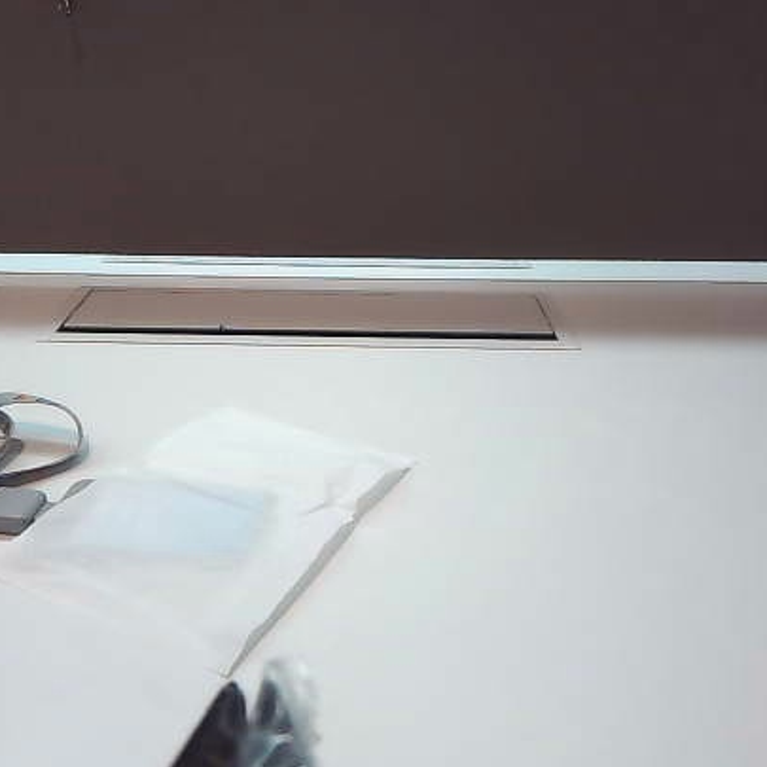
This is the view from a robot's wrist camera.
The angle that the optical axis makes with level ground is 26°.
